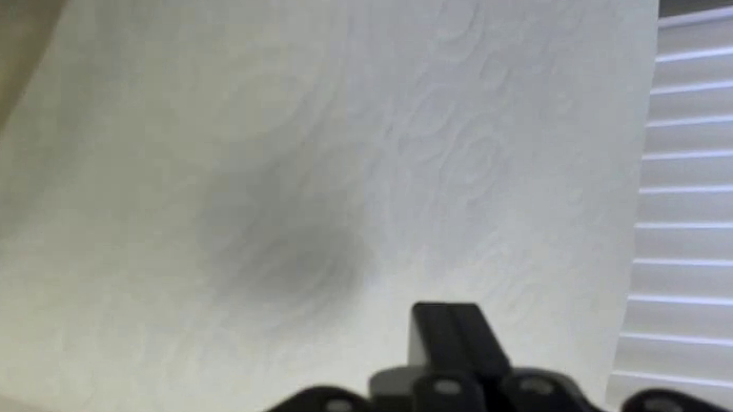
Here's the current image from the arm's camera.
> Determine whether the spot at pixel (680,142) is positioned at a distance of less than 20 cm from the camera. True or false?
False
> Camera distance of the spot at pixel (666,149)?
45.6 cm
> depth of the spot at pixel (472,409)
12.0 cm
> What distance is the spot at pixel (676,75) from the camera at?
47.0 cm
